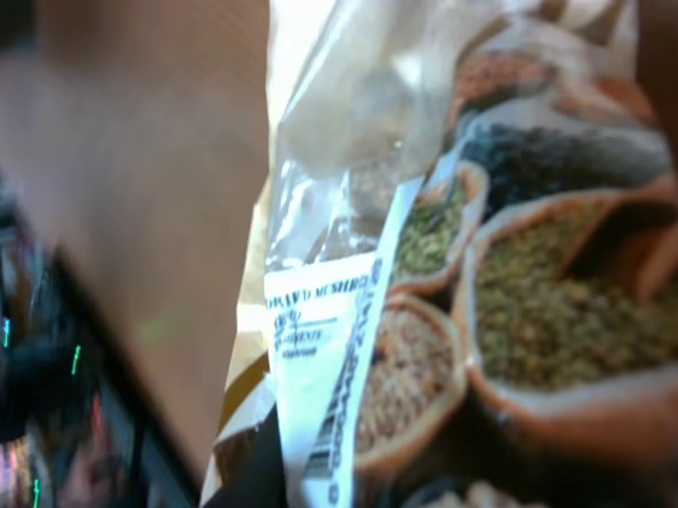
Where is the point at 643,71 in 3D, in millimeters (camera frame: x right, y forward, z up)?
(72, 108, 43)

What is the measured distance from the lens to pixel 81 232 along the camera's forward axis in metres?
0.440

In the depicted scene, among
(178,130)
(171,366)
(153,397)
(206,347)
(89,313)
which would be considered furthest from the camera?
(89,313)

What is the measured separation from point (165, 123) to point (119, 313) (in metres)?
0.217

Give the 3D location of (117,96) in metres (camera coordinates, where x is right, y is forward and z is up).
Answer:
(-0.151, 0.310, 0.108)

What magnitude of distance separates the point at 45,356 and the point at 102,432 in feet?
0.290

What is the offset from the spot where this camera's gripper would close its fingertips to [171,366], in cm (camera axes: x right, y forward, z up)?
(-12.9, 26.1, -5.3)

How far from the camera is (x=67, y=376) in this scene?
1.391 feet

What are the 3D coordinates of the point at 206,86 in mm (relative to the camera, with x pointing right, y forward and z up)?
(-68, 233, 86)

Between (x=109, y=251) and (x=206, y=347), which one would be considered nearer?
(x=206, y=347)

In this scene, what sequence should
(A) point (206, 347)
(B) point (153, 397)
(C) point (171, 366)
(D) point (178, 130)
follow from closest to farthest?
(D) point (178, 130), (A) point (206, 347), (C) point (171, 366), (B) point (153, 397)

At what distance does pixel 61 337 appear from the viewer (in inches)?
17.41

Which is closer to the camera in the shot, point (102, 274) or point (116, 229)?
point (116, 229)

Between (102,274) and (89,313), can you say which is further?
(89,313)

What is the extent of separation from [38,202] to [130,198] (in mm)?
275

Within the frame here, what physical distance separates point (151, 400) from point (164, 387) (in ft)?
0.143

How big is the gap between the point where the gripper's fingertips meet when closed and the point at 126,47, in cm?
28.4

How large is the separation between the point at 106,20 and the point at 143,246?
0.503 ft

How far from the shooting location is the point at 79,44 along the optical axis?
1.094 ft

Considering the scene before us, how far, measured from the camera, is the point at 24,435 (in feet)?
1.289

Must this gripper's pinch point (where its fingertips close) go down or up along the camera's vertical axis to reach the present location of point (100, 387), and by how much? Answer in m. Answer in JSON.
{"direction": "down", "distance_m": 0.093}

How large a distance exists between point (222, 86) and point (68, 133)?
0.828 ft

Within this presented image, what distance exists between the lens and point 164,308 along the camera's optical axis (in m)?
0.338

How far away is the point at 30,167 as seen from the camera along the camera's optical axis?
0.520m

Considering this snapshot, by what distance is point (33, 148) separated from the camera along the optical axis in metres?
0.492

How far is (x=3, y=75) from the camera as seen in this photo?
508 mm
